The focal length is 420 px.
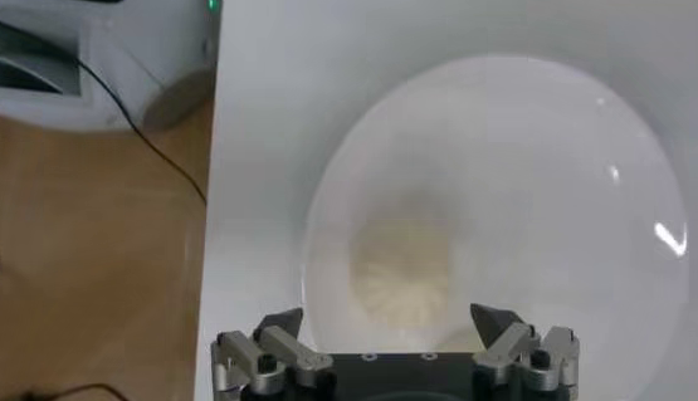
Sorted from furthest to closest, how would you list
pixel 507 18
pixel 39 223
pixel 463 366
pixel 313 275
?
pixel 39 223 → pixel 507 18 → pixel 313 275 → pixel 463 366

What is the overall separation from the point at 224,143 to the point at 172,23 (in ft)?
1.97

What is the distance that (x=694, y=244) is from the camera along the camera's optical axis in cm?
34.6

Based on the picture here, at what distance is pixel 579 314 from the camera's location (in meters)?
0.33

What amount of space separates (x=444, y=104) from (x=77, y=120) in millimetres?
782

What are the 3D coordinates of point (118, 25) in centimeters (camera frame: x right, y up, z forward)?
(-40.8, 31.0, 76.8)

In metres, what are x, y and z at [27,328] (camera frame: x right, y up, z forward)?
(-0.758, -0.303, 0.995)

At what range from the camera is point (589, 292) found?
331mm

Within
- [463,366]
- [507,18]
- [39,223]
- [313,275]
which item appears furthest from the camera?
[39,223]

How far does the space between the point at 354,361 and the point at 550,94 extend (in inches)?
10.20

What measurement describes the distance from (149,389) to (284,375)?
1.07 metres

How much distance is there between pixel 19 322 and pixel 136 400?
0.32 m

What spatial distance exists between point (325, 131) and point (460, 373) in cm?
21.1

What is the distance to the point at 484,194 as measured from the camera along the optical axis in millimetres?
322

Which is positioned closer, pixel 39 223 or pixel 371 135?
pixel 371 135

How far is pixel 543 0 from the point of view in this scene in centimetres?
32.9

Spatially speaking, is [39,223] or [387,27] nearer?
[387,27]

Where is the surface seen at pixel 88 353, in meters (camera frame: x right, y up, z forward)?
(-0.627, -0.371, 1.008)

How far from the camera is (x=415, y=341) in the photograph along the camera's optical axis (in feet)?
1.04

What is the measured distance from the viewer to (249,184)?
1.019 feet

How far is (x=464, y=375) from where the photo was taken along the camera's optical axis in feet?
0.48

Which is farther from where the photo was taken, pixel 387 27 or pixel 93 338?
pixel 93 338

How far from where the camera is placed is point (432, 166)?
1.037 ft
